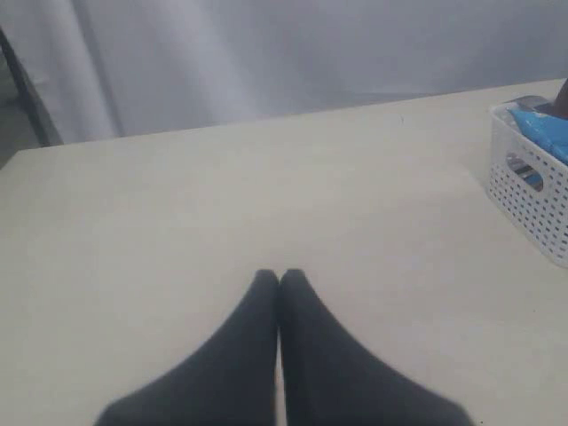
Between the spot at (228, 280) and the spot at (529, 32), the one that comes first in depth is the spot at (228, 280).
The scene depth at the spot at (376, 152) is 571 mm.
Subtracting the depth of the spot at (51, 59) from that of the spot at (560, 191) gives -299 mm.
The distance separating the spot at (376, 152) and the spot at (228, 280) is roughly 278 mm.
